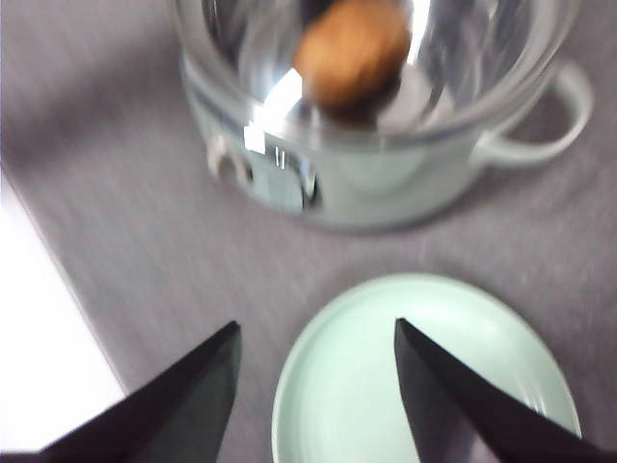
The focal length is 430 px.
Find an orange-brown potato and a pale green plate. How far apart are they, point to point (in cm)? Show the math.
Orange-brown potato: pixel (354, 48), depth ≈ 29.1 cm
Pale green plate: pixel (339, 412), depth ≈ 30.9 cm
Offset in the image plane ≈ 24.9 cm
Depth offset = 30.9 − 29.1 = 1.8 cm
Distance = √(offset in the image plane² + depth offset²) = √(24.9² + 1.8²) = 25.0 cm
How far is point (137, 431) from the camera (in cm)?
7.2
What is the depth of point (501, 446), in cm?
6.8
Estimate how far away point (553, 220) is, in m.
0.356
